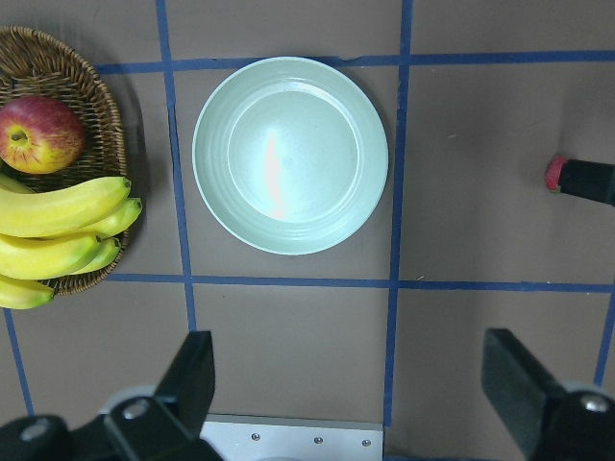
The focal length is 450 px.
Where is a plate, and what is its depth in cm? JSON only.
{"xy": [291, 153], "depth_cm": 46.7}
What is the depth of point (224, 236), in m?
0.508
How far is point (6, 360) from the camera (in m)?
0.590
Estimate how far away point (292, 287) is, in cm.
51.9
